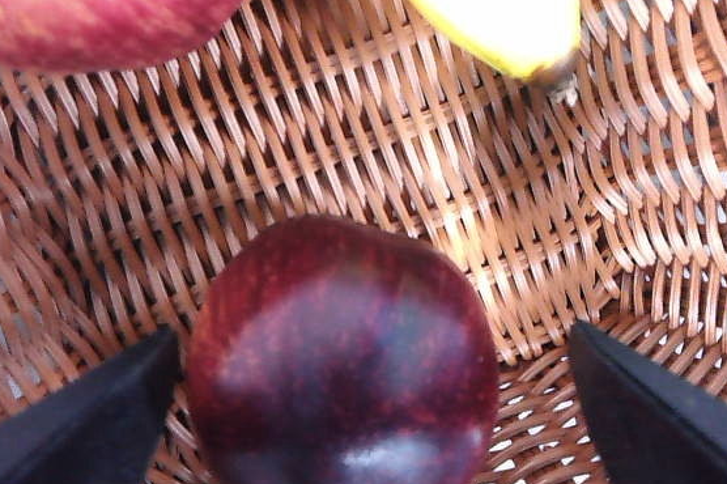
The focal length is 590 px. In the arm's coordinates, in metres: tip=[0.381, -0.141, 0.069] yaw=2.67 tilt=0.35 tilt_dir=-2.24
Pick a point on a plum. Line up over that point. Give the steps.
Plum: pixel (341, 369)
Going straight down, the gripper lands at: (380, 340)
Gap right in the picture ≈ -0.008 m
Gap up in the picture ≈ 0.003 m
Picture right, in the arm's axes = (cos(yaw), sin(yaw)) = (cos(2.67), sin(2.67)) = (-0.891, 0.454)
Picture up, in the arm's axes = (-sin(yaw), cos(yaw)) = (-0.454, -0.891)
Move = gap right · picture right + gap up · picture up = -0.008 · (-0.891, 0.454) + 0.003 · (-0.454, -0.891) = (0.006, -0.006) m
Target = tip + move = (0.381, -0.141) + (0.006, -0.006) = (0.387, -0.147) m
Distance to move = √(0.006² + (-0.006)²) = 0.008 m
Lined up already (within 0.02 m)? 0.008 < 0.02, so yes
